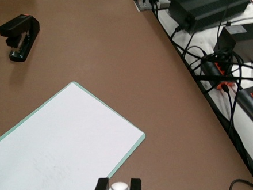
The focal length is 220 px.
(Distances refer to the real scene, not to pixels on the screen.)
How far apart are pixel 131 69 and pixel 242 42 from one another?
0.950 feet

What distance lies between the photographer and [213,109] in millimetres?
527

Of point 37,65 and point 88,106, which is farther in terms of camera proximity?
point 37,65

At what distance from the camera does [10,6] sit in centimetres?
69.9

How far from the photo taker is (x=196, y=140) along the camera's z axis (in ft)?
1.531

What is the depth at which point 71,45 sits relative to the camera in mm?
616

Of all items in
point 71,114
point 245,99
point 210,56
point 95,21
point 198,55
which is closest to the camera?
point 71,114

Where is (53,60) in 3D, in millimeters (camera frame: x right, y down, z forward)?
(-185, -87, 581)

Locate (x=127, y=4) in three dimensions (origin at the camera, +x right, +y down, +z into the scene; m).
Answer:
(0.003, -0.291, 0.744)

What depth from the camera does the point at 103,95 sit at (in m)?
0.524

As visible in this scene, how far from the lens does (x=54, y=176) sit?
0.404 metres

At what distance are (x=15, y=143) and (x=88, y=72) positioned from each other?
9.17 inches

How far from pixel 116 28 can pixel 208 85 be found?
311mm

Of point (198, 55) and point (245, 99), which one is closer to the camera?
point (245, 99)

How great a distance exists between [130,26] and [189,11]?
176 millimetres

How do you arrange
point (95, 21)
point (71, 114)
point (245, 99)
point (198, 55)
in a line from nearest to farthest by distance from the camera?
point (71, 114) → point (245, 99) → point (198, 55) → point (95, 21)

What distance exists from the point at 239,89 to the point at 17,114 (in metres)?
0.519

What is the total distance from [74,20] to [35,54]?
16.7cm

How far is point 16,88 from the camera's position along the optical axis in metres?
0.521

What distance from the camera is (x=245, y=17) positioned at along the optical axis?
0.753m

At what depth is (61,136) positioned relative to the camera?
0.454 meters

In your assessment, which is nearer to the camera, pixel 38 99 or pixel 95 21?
pixel 38 99

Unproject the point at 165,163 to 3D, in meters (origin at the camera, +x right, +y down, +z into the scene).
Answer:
(0.077, 0.137, 0.431)
